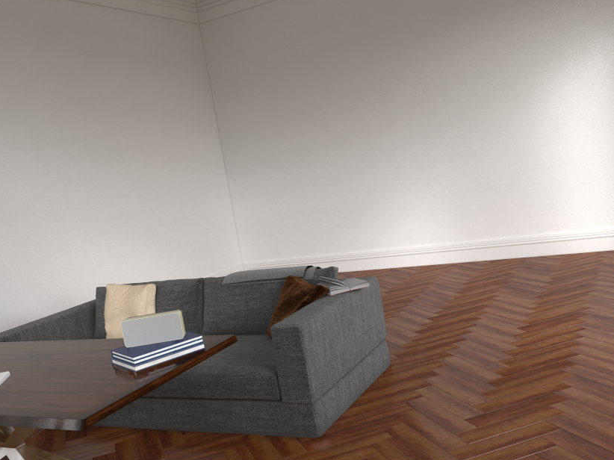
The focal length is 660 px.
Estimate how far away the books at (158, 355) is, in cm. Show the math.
Edge pixels: (111, 361), (204, 347)
True size ~ 42.8 cm
Size in the image = sqrt((204 - 111)**2 + (361 - 347)**2) = 94 px
Distance from the camera = focal length * true size / size in the image = 660 * 42.8 / 94 = 300.5 cm
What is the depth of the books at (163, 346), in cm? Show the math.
Edge pixels: (112, 357), (202, 337)
True size ~ 41.9 cm
Size in the image = sqrt((202 - 112)**2 + (357 - 337)**2) = 92 px
Distance from the camera = focal length * true size / size in the image = 660 * 41.9 / 92 = 300.6 cm
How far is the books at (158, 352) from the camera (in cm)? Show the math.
Edge pixels: (111, 357), (203, 344)
True size ~ 42.4 cm
Size in the image = sqrt((203 - 111)**2 + (357 - 344)**2) = 93 px
Distance from the camera = focal length * true size / size in the image = 660 * 42.4 / 93 = 300.9 cm
